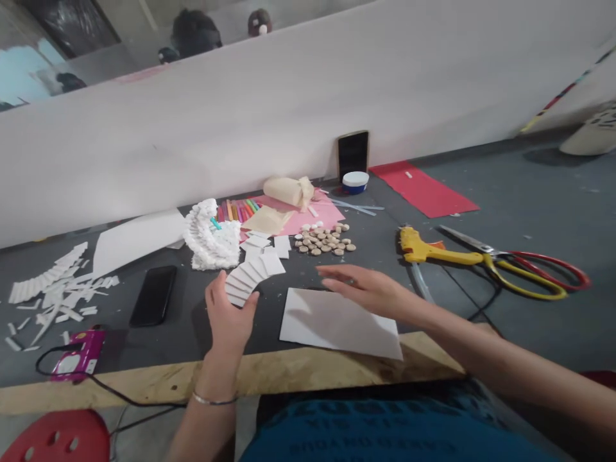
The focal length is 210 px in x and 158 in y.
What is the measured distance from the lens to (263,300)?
0.400m

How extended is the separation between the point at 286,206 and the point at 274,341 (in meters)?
0.414

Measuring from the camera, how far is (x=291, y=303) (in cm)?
38.9

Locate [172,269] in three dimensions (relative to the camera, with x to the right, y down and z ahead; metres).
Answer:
(-0.326, 0.126, 0.440)

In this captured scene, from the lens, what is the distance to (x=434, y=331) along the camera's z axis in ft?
0.887

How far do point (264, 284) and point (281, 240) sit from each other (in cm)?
14.5

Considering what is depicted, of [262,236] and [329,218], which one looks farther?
[329,218]

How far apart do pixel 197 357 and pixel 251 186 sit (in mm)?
568

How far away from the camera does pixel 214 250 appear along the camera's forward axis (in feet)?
1.441

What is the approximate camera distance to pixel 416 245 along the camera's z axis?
0.468m

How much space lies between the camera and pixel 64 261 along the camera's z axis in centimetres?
44.7

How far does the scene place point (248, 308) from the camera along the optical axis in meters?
0.324

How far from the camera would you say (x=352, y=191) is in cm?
62.1

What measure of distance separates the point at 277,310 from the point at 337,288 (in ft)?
0.498

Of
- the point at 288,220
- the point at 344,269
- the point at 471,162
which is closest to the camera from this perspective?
the point at 344,269

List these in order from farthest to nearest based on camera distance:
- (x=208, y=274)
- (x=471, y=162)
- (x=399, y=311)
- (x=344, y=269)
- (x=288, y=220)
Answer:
(x=471, y=162)
(x=288, y=220)
(x=208, y=274)
(x=344, y=269)
(x=399, y=311)

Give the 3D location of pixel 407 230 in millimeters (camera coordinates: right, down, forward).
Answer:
(195, 0, 496)

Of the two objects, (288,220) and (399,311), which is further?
(288,220)

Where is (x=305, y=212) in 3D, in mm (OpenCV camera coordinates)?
(-10, -66, 570)

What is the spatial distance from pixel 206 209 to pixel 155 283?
0.258 meters

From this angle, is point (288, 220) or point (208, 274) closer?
point (208, 274)

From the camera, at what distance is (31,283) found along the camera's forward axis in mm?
382

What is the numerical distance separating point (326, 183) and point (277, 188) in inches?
6.67
